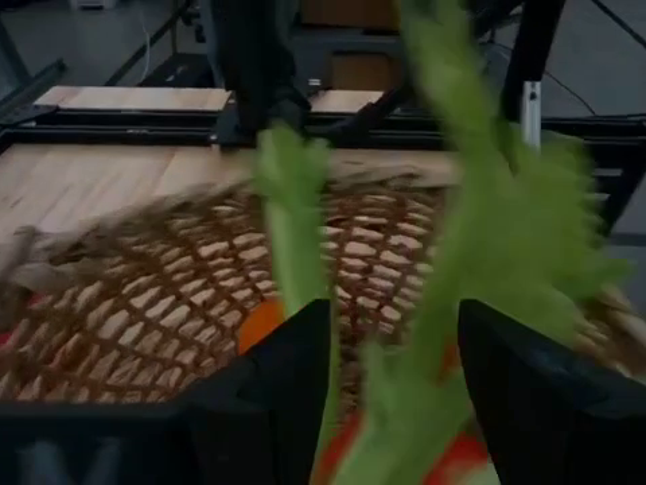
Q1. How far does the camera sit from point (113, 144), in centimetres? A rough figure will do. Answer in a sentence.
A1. I'd say 68 centimetres.

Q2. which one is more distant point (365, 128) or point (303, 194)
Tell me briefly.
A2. Point (365, 128).

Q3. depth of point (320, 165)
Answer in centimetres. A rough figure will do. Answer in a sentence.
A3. The camera is 18 centimetres from point (320, 165).

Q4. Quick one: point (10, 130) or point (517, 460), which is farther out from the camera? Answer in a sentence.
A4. Point (10, 130) is deeper.

